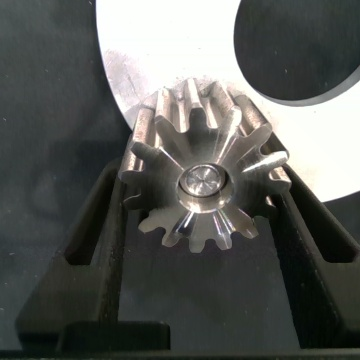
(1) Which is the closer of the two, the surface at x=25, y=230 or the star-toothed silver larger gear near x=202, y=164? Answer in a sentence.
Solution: The star-toothed silver larger gear near x=202, y=164 is closest.
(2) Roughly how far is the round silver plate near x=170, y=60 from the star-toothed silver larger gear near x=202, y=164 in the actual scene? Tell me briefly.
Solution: About 39 millimetres, straight-line.
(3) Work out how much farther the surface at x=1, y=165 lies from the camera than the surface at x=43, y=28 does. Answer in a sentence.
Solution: The surface at x=1, y=165 is 26 millimetres farther back.
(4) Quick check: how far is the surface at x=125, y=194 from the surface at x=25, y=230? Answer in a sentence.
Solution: I'd say 83 millimetres.
